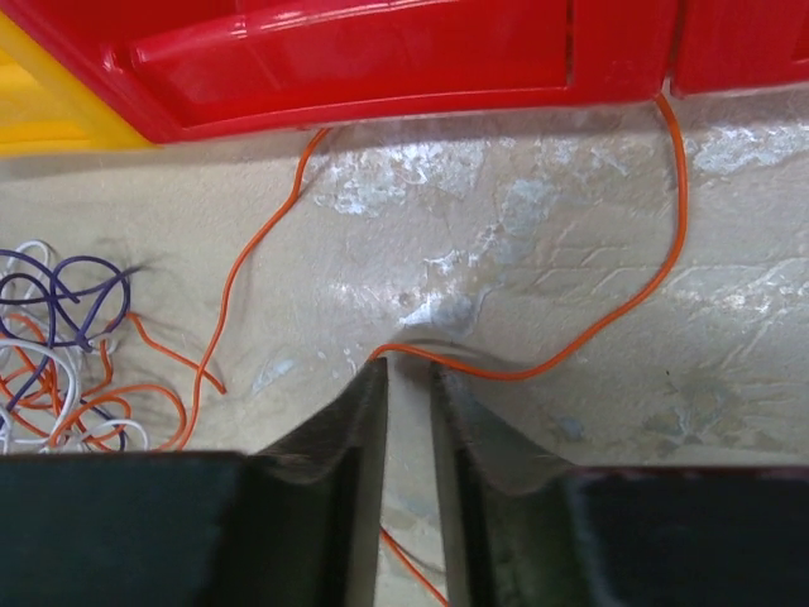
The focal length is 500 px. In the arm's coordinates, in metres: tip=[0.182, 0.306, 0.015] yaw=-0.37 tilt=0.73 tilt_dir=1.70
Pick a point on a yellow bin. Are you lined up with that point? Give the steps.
Yellow bin: pixel (52, 114)
Spot straight below the gripper: (417, 365)
Offset right in the image ≈ -0.080 m
Offset up in the image ≈ 0.072 m
Image right, in the arm's axes = (cos(yaw), sin(yaw)) = (cos(-0.37), sin(-0.37)) = (0.932, -0.362)
Image up, in the arm's axes = (-sin(yaw), cos(yaw)) = (0.362, 0.932)
Move = offset right × image right + offset up × image up = -0.080 × (0.932, -0.362) + 0.072 × (0.362, 0.932) = (-0.048, 0.096) m
Goal = tip + move = (0.182, 0.306) + (-0.048, 0.096) = (0.134, 0.402) m
Distance to move = √((-0.048)² + 0.096²) = 0.107 m
Lined up (within 0.02 m)? 0.107 ≥ 0.02, so no
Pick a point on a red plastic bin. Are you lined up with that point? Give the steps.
Red plastic bin: pixel (190, 68)
Spot straight below the gripper: (417, 365)
Offset right in the image ≈ -0.032 m
Offset up in the image ≈ 0.078 m
Image right, in the arm's axes = (cos(yaw), sin(yaw)) = (cos(-0.37), sin(-0.37)) = (0.932, -0.362)
Image up, in the arm's axes = (-sin(yaw), cos(yaw)) = (0.362, 0.932)
Move = offset right × image right + offset up × image up = -0.032 × (0.932, -0.362) + 0.078 × (0.362, 0.932) = (-0.002, 0.084) m
Goal = tip + move = (0.182, 0.306) + (-0.002, 0.084) = (0.180, 0.390) m
Distance to move = √((-0.002)² + 0.084²) = 0.084 m
Lined up (within 0.02 m)? 0.084 ≥ 0.02, so no
